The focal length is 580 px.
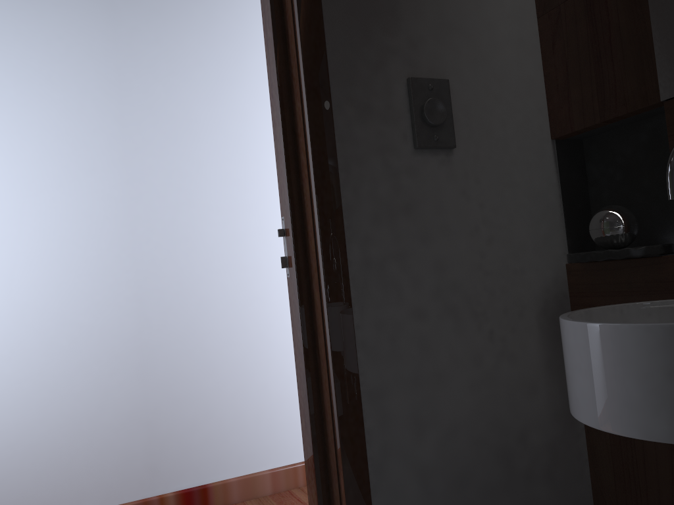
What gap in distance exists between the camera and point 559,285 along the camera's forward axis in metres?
1.46

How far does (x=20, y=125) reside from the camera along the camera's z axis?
7.96 ft

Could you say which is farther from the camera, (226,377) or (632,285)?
(226,377)

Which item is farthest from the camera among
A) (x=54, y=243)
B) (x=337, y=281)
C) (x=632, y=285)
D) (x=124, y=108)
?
(x=124, y=108)

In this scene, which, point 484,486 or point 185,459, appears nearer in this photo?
point 484,486

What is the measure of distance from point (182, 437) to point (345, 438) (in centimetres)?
162

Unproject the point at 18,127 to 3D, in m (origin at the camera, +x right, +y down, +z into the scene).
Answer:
(-1.32, -0.52, 2.42)

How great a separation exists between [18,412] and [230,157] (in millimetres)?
1407

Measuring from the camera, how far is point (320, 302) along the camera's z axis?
4.02 feet

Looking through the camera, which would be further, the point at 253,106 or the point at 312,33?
the point at 253,106

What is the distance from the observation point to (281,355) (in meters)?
2.80

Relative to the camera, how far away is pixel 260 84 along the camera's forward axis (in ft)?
9.42

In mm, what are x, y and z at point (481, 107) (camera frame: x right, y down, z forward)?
(349, -351, 1410)

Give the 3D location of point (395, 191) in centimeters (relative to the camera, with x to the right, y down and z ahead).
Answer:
(13, -14, 129)

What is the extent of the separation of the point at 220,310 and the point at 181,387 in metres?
0.38

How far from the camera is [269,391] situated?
2.76 m

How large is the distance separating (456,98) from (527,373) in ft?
2.23

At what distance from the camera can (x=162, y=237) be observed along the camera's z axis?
2622mm

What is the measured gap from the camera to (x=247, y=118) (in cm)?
283

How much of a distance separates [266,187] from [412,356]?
1.73 metres

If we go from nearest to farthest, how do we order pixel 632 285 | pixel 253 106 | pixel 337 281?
pixel 337 281, pixel 632 285, pixel 253 106

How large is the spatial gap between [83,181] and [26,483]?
1.25 metres

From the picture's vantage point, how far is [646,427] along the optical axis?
0.83m
